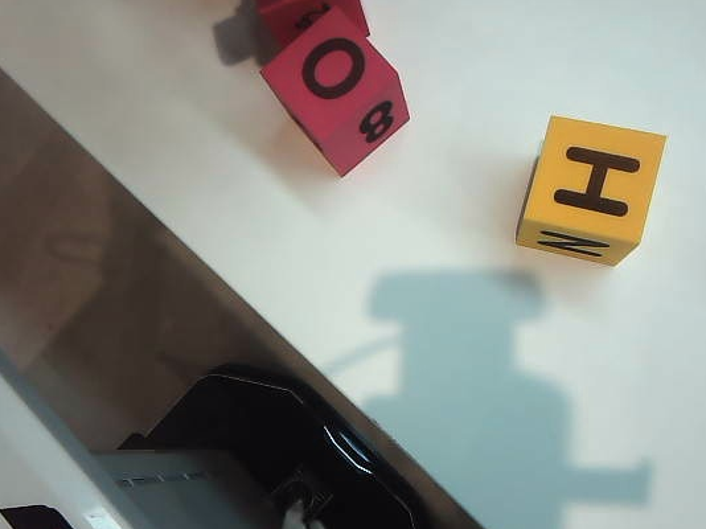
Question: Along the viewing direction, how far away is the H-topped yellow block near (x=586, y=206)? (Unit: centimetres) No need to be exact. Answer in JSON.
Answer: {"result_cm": 26}

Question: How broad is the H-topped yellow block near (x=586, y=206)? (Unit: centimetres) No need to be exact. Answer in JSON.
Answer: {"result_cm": 5}

